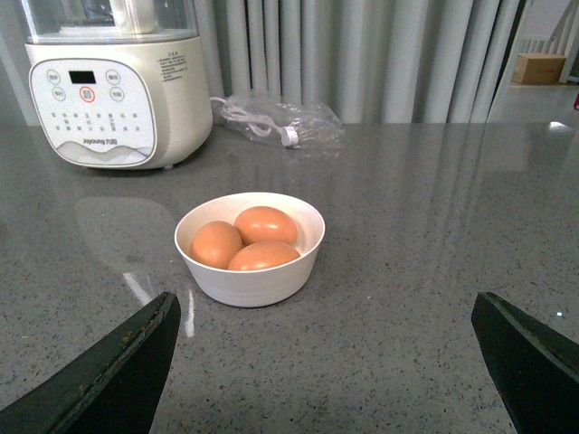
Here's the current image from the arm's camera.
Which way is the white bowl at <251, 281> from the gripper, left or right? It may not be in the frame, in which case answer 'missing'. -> left
